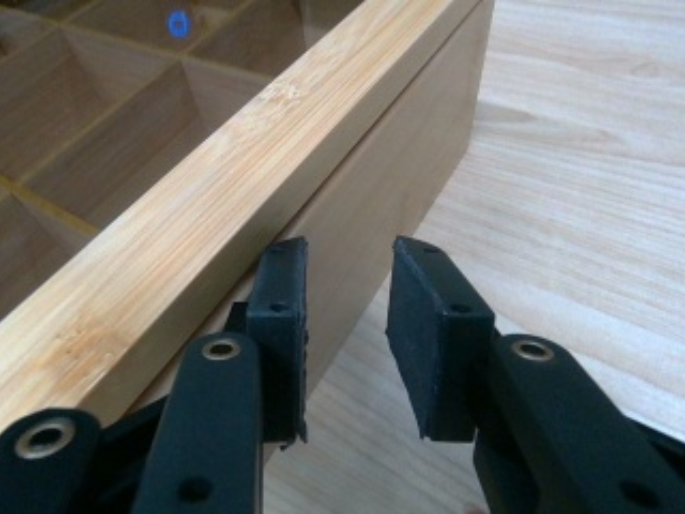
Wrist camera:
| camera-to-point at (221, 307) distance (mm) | 83 |
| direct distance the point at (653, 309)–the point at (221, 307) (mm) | 153 |
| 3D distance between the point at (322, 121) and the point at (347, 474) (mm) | 104 |
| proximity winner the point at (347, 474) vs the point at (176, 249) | point at (176, 249) |
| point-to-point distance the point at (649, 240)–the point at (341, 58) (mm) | 141 |
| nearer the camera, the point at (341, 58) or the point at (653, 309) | point at (341, 58) |
